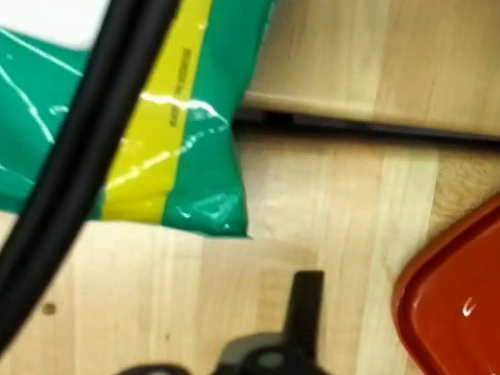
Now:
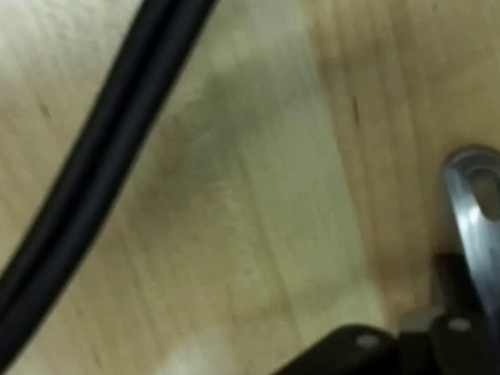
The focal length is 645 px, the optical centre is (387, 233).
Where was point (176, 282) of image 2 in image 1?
out of view
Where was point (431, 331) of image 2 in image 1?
on the gripper
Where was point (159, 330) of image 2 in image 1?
out of view
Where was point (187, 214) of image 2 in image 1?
out of view
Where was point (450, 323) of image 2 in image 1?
on the gripper
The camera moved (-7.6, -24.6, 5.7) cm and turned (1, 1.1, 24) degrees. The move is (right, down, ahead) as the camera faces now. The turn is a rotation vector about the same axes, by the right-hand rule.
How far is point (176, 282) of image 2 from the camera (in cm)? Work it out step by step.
Same point in image 1: out of view, so can't triangulate
Depth: about 14.6 cm
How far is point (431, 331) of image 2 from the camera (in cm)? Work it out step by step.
Same point in image 1: it moves with the camera, so can't triangulate
Depth: about 12.5 cm
